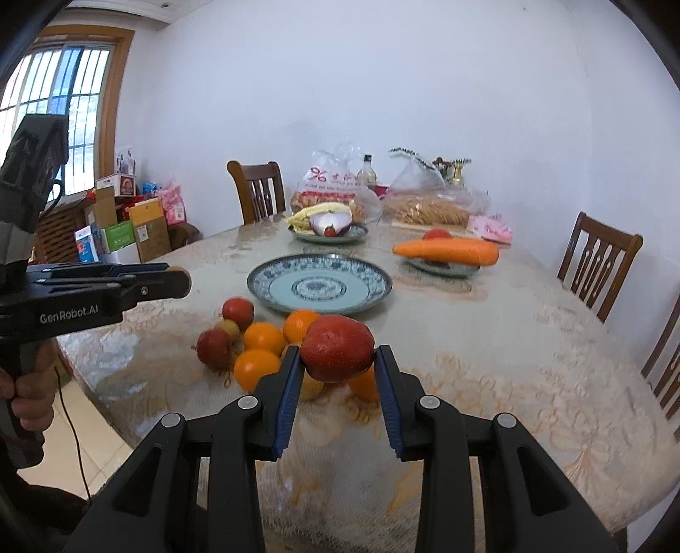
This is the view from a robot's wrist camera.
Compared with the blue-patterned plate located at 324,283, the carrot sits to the right in the photo.
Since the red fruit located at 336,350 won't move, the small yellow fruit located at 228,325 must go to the right in the image to meet it.
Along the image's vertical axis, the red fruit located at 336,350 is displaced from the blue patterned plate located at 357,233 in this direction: down.
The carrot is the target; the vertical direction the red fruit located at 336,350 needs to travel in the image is up.
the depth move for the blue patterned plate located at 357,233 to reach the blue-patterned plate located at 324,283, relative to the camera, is closer
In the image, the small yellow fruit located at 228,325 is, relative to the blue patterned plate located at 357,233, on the left.
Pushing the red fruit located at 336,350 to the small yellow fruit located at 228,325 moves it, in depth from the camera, farther
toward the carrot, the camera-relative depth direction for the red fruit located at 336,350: farther
